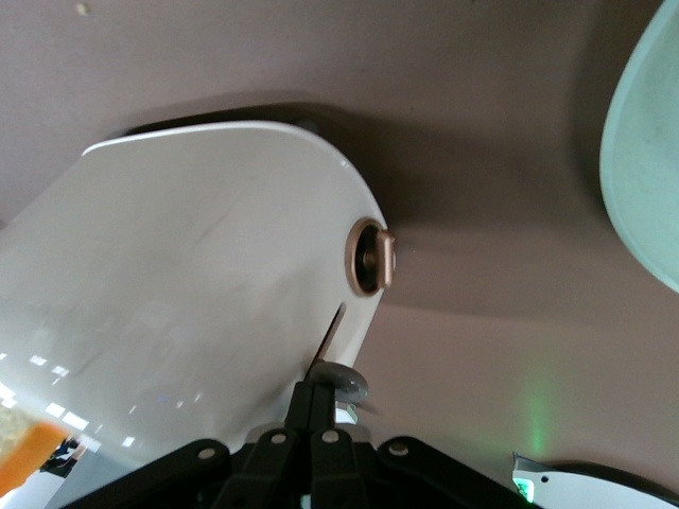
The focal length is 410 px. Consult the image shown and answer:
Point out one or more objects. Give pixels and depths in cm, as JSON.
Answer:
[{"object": "round brown knob", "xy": [372, 258], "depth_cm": 19.9}, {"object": "small grey toaster button", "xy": [340, 385], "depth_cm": 15.4}]

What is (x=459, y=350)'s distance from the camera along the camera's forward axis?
32.9 cm

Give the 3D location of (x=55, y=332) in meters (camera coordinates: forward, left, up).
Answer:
(0.138, 0.098, -0.026)

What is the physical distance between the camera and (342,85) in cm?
18.6

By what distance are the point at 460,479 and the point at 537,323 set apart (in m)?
0.200

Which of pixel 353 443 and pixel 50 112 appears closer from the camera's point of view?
pixel 353 443

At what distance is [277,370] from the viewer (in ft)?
0.488

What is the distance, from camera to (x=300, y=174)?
0.178 m

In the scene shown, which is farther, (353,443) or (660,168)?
(660,168)

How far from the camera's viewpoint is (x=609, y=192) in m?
0.151

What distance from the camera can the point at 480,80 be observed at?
0.160 meters

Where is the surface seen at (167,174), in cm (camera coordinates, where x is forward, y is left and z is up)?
(18.6, 8.1, 3.7)

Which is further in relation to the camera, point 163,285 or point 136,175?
point 136,175

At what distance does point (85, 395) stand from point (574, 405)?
0.341 meters

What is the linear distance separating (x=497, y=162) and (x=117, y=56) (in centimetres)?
21.1

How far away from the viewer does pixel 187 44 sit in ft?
0.658

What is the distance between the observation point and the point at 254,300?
14.9cm

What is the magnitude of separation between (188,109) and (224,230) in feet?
0.385
